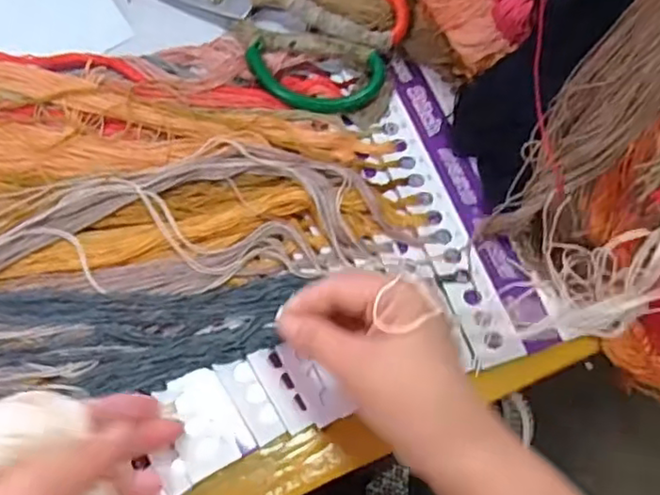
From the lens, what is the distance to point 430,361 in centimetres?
26.7

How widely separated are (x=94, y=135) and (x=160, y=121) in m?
0.043

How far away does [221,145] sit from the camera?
0.379 meters

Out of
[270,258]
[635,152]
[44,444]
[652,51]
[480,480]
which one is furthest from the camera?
[270,258]

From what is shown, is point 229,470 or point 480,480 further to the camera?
point 229,470

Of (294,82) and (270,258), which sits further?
(294,82)

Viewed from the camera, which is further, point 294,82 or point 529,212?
point 294,82

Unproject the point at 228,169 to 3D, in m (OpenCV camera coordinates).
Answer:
(-0.064, -0.048, 0.373)

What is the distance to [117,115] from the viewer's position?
368 mm

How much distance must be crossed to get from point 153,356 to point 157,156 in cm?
12.3

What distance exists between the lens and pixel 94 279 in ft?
1.102

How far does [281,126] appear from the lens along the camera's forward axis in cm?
39.2

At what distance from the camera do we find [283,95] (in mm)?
406

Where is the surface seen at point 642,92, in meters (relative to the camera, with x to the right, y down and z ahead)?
(0.142, -0.073, 0.306)

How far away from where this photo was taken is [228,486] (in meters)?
0.338

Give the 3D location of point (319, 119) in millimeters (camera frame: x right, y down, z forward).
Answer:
(-8, -85, 404)

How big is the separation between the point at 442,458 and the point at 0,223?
0.271m

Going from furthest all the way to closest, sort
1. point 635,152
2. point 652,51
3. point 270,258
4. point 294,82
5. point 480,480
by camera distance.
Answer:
point 294,82
point 270,258
point 635,152
point 652,51
point 480,480

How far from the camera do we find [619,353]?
38.4cm

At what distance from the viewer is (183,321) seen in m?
0.346

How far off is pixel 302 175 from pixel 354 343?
0.430 ft

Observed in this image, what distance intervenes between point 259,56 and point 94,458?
274mm

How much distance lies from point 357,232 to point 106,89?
186mm
